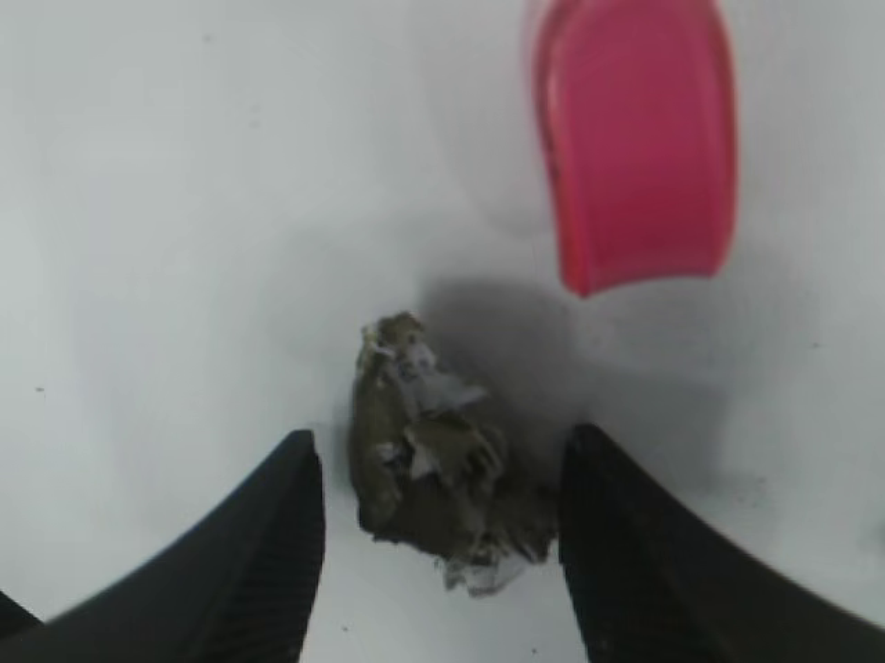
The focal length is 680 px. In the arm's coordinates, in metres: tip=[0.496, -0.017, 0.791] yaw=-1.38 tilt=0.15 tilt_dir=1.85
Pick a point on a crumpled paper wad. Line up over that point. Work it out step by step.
Crumpled paper wad: pixel (436, 471)
Where the gripper would land: (438, 447)
Error right in the picture ≈ 0.002 m
Error up in the picture ≈ 0.008 m (as if seen from straight overhead; perspective puts the point's pixel below the landing spot)
Picture right, in the arm's axes = (cos(yaw), sin(yaw)) = (cos(-1.38), sin(-1.38)) = (0.190, -0.982)
Picture up, in the arm's axes = (-sin(yaw), cos(yaw)) = (0.982, 0.190)
Move = error right × picture right + error up × picture up = 0.002 × (0.190, -0.982) + 0.008 × (0.982, 0.190) = (0.008, 0.000) m
New position = tip + move = (0.496, -0.017) + (0.008, 0.000) = (0.504, -0.017) m
Distance to move = √(0.008² + 0.000²) = 0.008 m
Lined up already (within 0.02 m)? 0.008 < 0.02, so yes
